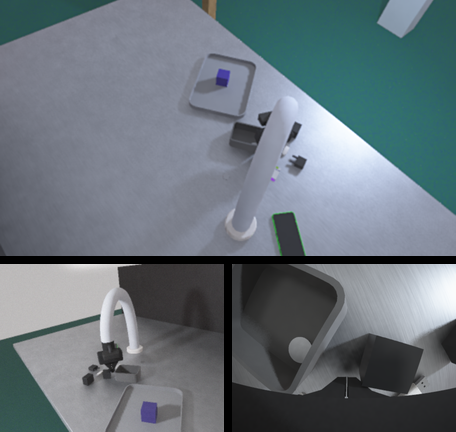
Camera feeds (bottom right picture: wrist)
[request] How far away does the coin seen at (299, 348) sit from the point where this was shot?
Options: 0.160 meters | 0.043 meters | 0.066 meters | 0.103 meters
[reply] 0.103 meters
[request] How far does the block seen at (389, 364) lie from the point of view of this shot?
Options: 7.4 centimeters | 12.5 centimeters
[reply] 7.4 centimeters
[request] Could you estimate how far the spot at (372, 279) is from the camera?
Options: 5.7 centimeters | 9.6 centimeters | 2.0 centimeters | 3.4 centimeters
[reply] 9.6 centimeters
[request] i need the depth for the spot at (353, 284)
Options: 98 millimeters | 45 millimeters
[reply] 98 millimeters
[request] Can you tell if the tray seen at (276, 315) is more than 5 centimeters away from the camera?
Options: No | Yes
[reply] Yes
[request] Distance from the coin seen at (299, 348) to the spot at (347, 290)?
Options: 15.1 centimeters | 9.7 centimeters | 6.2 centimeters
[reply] 6.2 centimeters
